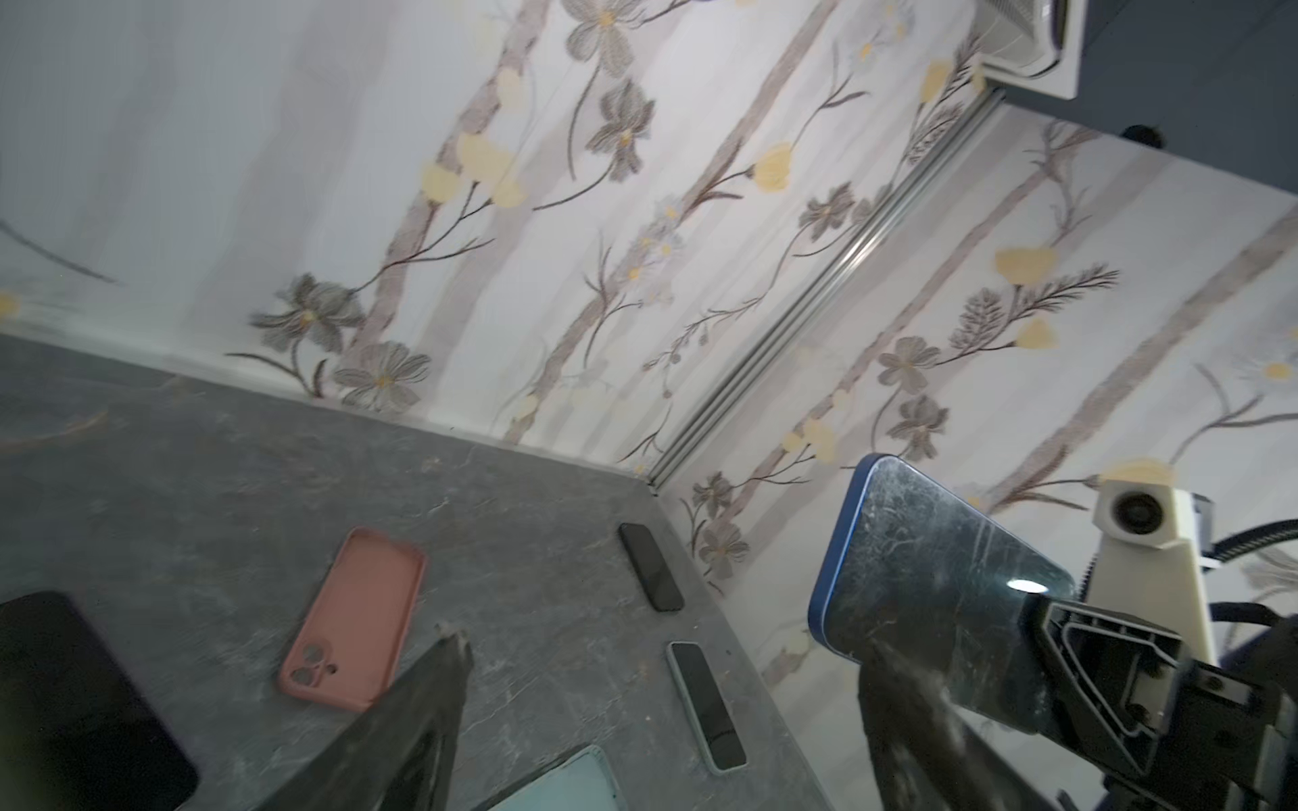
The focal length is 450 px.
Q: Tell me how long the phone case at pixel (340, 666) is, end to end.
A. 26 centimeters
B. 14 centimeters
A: B
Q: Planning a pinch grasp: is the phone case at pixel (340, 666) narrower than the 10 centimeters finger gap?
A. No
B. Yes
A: B
